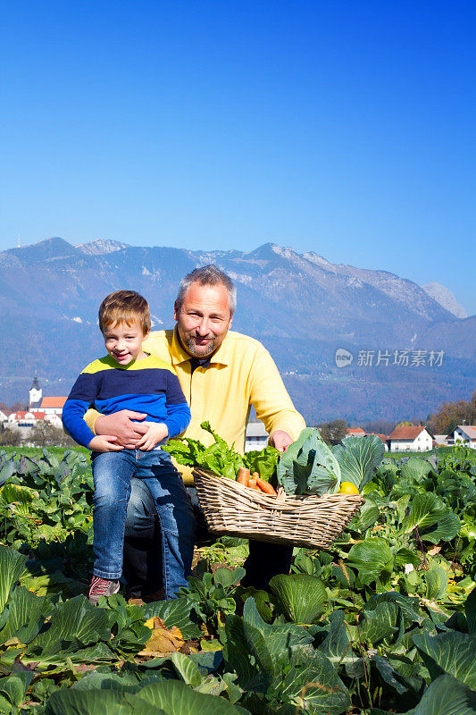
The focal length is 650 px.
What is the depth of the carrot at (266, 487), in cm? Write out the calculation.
Edge pixels: (256, 481), (276, 494)
Real size ≈ 10.5 cm
Apparent size = √((276 − 256)² + (494 − 481)²) = 24 px
Depth = focal length × real size ÷ apparent size = 650 × 10.5 ÷ 24 = 284.4 cm
